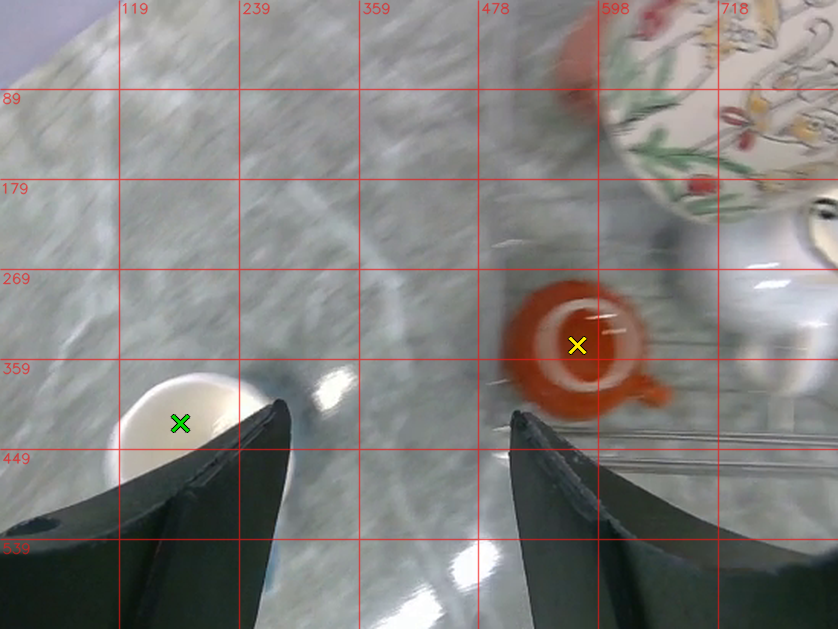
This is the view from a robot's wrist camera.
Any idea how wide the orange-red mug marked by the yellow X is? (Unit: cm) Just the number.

7.7

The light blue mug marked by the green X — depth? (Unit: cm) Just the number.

29.9

